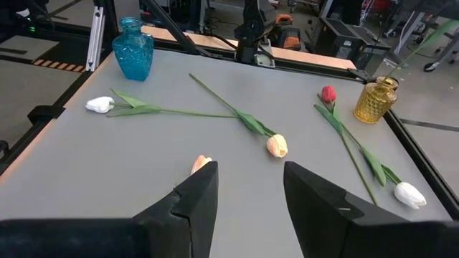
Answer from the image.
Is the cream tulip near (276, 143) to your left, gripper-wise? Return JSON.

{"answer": false}

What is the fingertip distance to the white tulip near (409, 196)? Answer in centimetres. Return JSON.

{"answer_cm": 40.9}

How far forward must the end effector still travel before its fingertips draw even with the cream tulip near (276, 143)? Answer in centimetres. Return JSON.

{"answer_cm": 28.8}

